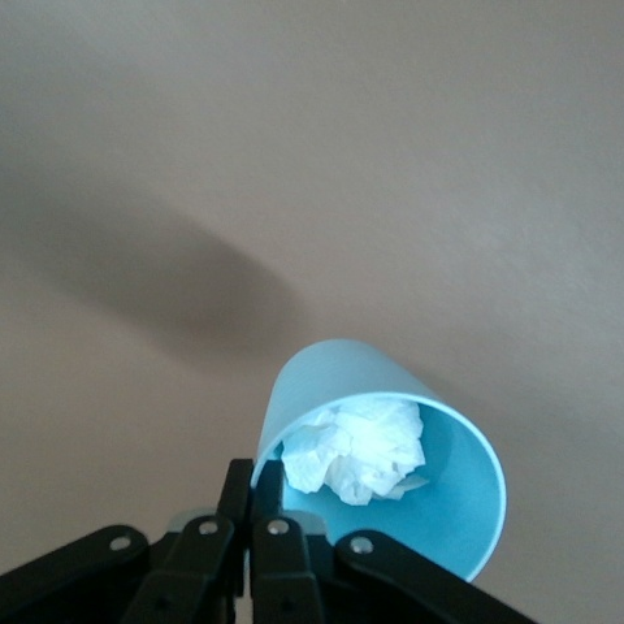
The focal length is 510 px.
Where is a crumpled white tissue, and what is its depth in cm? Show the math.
Position in the image: (362, 449)
Edge pixels: (282, 453), (423, 453)
Span in the image = 423 - 282 = 141 px
Actual span: about 5.0 cm
Distance = focal length * actual span / span in the image = 510 * 5.0 / 141 = 18.1 cm
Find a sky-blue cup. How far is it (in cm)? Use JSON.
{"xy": [460, 484], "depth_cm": 16.9}
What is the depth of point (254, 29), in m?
0.263
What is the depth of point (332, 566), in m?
0.111
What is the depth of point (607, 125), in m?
0.277
